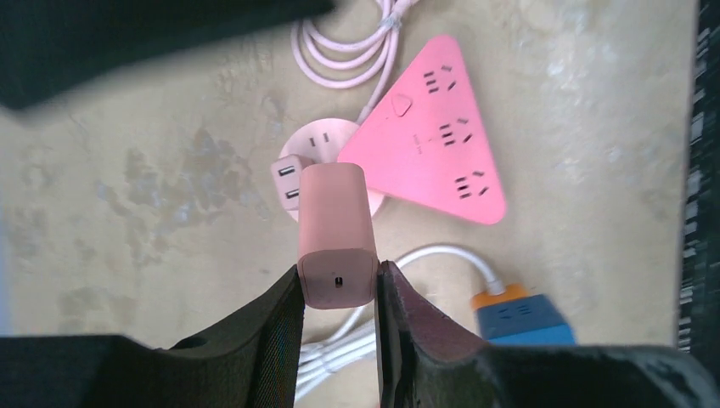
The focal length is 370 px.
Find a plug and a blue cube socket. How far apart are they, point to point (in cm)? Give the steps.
Plug: at (286, 169), depth ≈ 27.8 cm
Blue cube socket: at (523, 322), depth ≈ 25.4 cm
Gap across the image ≈ 20.3 cm
Depth gap = 27.8 - 25.4 = 2.4 cm
Distance = sqrt(gap across the image^2 + depth gap^2) = sqrt(20.3^2 + 2.4^2) = 20.4 cm
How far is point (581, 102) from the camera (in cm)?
30.6
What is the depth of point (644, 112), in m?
0.298
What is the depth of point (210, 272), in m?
0.379
